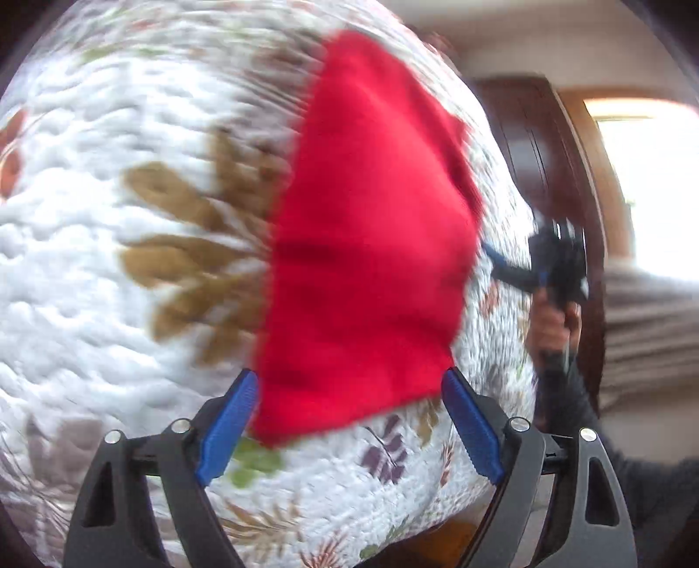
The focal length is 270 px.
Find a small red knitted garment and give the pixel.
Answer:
(367, 245)

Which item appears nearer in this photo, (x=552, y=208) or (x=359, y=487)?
(x=359, y=487)

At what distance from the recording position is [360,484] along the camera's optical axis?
0.655ft

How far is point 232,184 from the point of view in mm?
123

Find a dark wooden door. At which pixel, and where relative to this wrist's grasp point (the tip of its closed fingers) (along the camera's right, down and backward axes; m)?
[538, 144], offset (0.905, -0.766, -0.761)

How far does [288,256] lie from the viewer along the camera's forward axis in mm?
139

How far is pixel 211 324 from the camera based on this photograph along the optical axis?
0.122m

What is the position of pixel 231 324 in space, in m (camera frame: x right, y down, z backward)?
(-0.061, 0.014, -0.129)

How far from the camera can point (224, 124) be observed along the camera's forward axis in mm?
111

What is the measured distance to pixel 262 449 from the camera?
14.1cm

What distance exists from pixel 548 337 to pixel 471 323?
12.7 cm

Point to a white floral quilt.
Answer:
[88, 271]

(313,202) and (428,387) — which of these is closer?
(313,202)

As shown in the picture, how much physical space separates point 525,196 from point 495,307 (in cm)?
85.2

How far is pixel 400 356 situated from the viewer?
0.202 meters

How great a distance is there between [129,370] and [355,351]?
0.435 ft

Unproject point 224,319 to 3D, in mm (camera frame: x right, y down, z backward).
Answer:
(-64, 12, -126)

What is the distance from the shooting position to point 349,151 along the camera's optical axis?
0.132 metres

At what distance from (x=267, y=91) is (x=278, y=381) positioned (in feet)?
0.561

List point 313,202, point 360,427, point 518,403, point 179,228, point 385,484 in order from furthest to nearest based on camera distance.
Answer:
point 518,403 → point 385,484 → point 360,427 → point 313,202 → point 179,228
